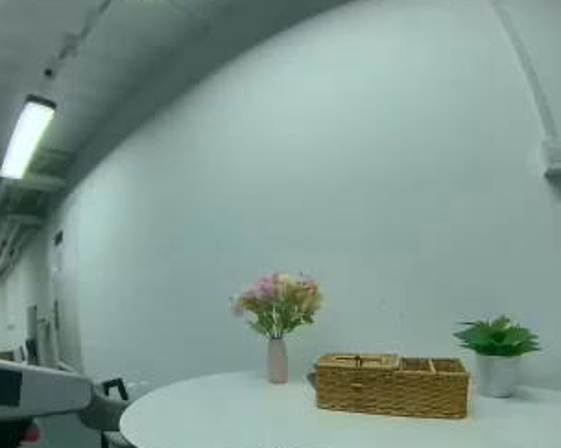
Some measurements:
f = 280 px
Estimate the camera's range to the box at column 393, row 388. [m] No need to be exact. Somewhere near 0.45 m.
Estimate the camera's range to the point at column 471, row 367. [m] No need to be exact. Somewhere near 0.62 m.
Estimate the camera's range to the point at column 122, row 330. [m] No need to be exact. Somewhere near 1.67 m.
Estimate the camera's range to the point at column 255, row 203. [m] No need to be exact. Somewhere near 1.18 m.
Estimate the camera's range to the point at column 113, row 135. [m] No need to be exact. Somewhere near 2.26 m.
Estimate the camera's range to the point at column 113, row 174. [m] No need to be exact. Somewhere near 2.10 m.
